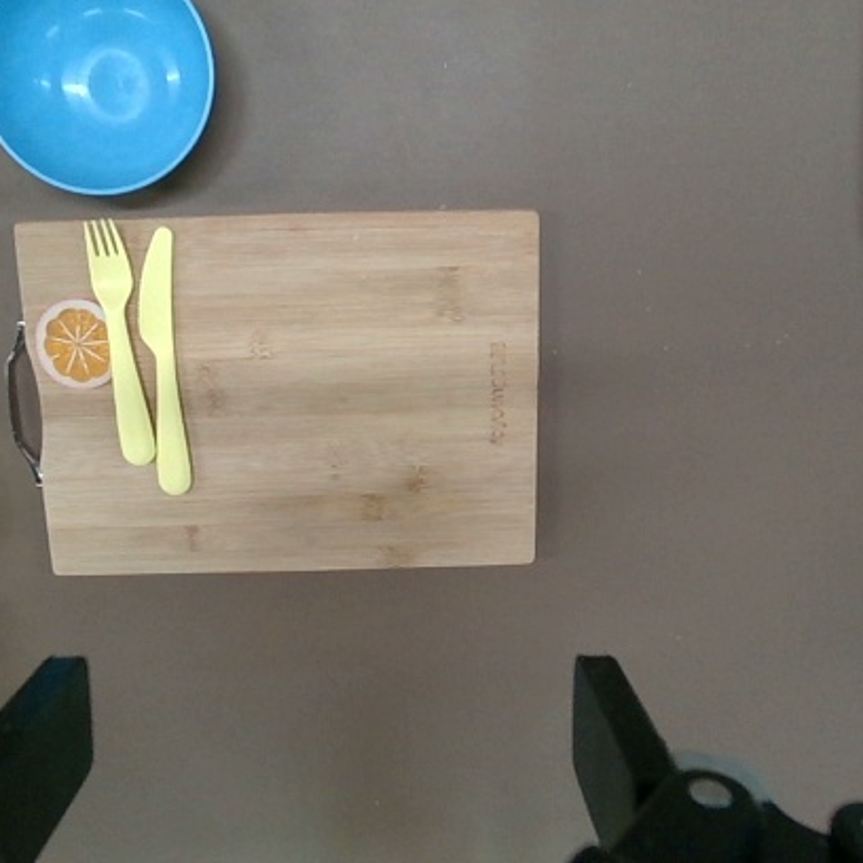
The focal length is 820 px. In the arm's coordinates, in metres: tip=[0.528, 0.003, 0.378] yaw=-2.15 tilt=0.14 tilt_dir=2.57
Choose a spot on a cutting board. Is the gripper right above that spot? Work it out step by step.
Cutting board: pixel (358, 350)
Spot straight below the gripper: (368, 331)
Error right in the image ≈ -0.007 m
Error up in the image ≈ -0.012 m
Image right, in the arm's axes = (cos(yaw), sin(yaw)) = (cos(-2.15), sin(-2.15)) = (-0.547, -0.837)
Image up, in the arm's axes = (-sin(yaw), cos(yaw)) = (0.837, -0.547)
Move = error right × image right + error up × image up = -0.007 × (-0.547, -0.837) + (-0.012) × (0.837, -0.547) = (-0.006, 0.012) m
New position = tip + move = (0.528, 0.003) + (-0.006, 0.012) = (0.522, 0.015) m
Distance to move = √((-0.006)² + 0.012²) = 0.013 m
Lined up (within 0.02 m)? 0.013 < 0.02, so yes
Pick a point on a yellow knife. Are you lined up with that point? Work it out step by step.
Yellow knife: pixel (155, 282)
Spot straight below the gripper: (368, 331)
Error right in the image ≈ -0.132 m
Error up in the image ≈ 0.036 m
Image right, in the arm's axes = (cos(yaw), sin(yaw)) = (cos(-2.15), sin(-2.15)) = (-0.547, -0.837)
Image up, in the arm's axes = (-sin(yaw), cos(yaw)) = (0.837, -0.547)
Move = error right × image right + error up × image up = -0.132 × (-0.547, -0.837) + 0.036 × (0.837, -0.547) = (0.102, 0.091) m
New position = tip + move = (0.528, 0.003) + (0.102, 0.091) = (0.630, 0.094) m
Distance to move = √(0.102² + 0.091²) = 0.137 m
Lined up (within 0.02 m)? 0.137 ≥ 0.02, so no
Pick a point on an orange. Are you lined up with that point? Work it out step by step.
Orange: pixel (70, 333)
Spot straight below the gripper: (368, 331)
Error right in the image ≈ -0.188 m
Error up in the image ≈ 0.005 m
Image right, in the arm's axes = (cos(yaw), sin(yaw)) = (cos(-2.15), sin(-2.15)) = (-0.547, -0.837)
Image up, in the arm's axes = (-sin(yaw), cos(yaw)) = (0.837, -0.547)
Move = error right × image right + error up × image up = -0.188 × (-0.547, -0.837) + 0.005 × (0.837, -0.547) = (0.107, 0.155) m
New position = tip + move = (0.528, 0.003) + (0.107, 0.155) = (0.635, 0.158) m
Distance to move = √(0.107² + 0.155²) = 0.188 m
Lined up (within 0.02 m)? 0.188 ≥ 0.02, so no
